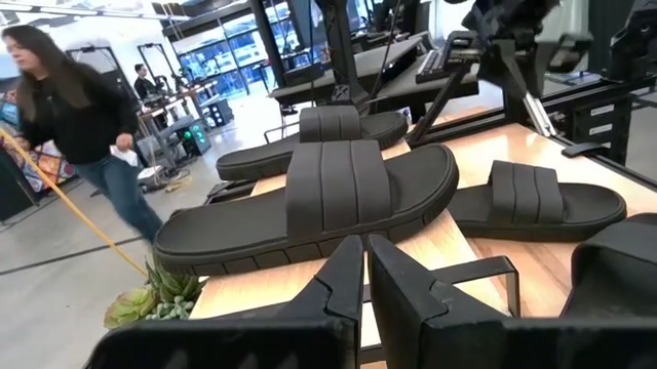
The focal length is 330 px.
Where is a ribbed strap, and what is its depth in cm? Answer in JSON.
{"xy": [339, 185], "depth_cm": 22.5}
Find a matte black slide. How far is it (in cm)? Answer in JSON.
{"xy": [526, 208], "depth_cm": 39.2}
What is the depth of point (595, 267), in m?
0.293
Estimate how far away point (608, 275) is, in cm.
28.4
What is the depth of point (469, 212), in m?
0.442
